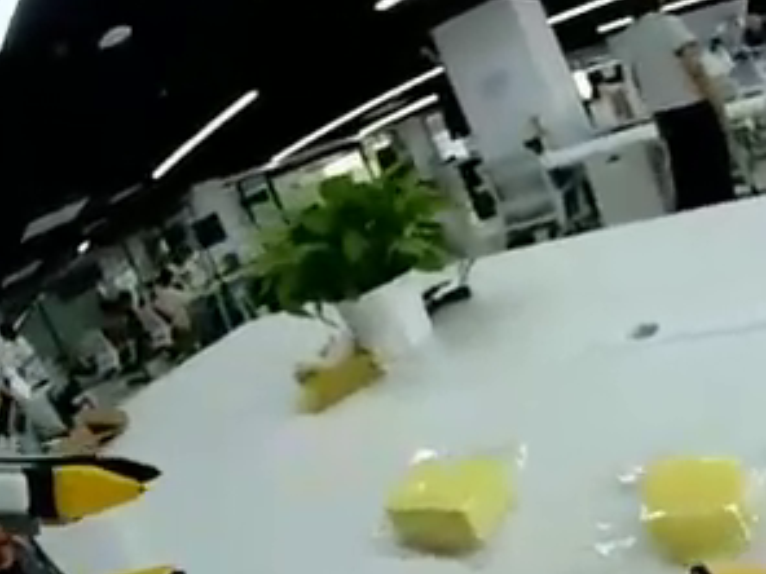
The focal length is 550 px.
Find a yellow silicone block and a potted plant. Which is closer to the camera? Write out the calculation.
Yellow silicone block: pixel (448, 502), depth ≈ 42.9 cm
Potted plant: pixel (345, 254), depth ≈ 80.4 cm
Comparison: 42.9 < 80.4
Answer: yellow silicone block
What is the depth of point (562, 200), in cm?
353.2
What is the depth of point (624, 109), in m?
5.303
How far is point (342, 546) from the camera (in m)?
0.494
